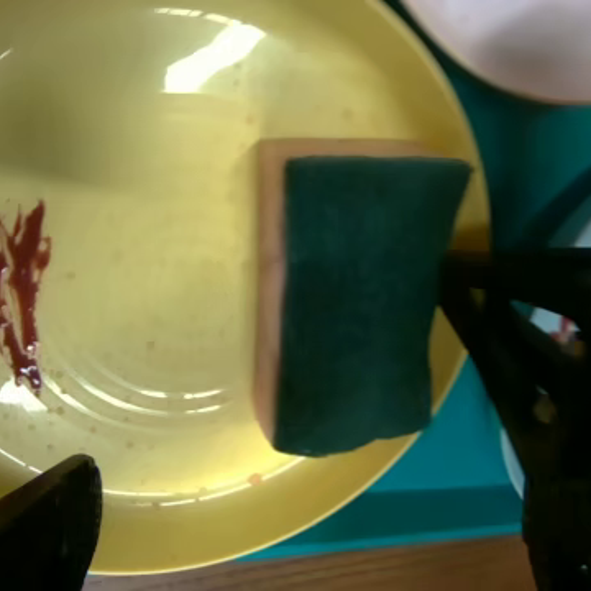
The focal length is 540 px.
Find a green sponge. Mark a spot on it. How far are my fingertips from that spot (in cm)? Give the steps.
Where the fingertips would meet: pixel (307, 485), depth ≈ 9.5 cm
Green sponge: pixel (352, 296), depth ≈ 15.1 cm
Ahead = object depth − fingertip depth = 15.1 − 9.5 = 5.6 cm
Right of the fingertips ≈ 1.2 cm
Down from the fingertips ≈ -3.4 cm
Distance = √(ahead² + right² + down²) = √(5.6² + 1.2² + (-3.4)²) = 6.7 cm
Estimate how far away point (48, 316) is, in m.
0.155
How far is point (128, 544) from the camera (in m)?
0.177
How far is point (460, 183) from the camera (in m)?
0.152
